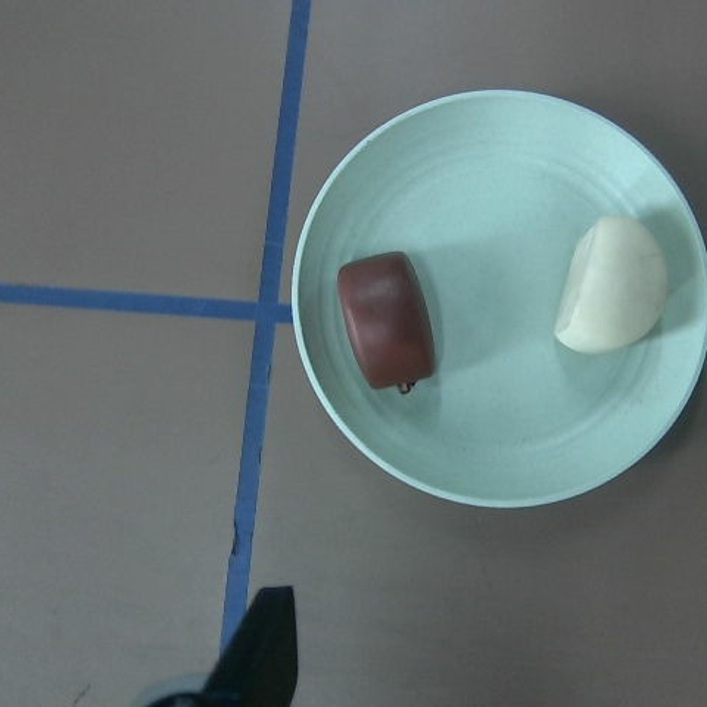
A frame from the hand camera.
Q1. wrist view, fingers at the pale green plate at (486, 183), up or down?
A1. Up.

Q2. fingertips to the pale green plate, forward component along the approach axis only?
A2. 20.2 cm.

